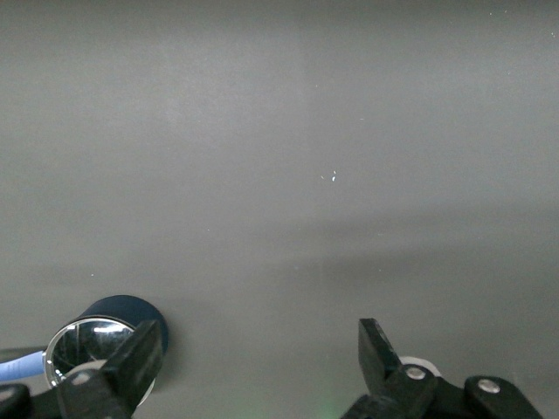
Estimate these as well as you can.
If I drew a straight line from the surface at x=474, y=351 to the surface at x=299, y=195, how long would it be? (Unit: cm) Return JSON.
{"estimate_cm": 44.8}
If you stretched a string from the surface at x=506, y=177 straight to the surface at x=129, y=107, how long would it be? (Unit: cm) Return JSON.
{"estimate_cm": 62.4}
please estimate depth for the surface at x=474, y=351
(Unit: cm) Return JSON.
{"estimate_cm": 63.2}
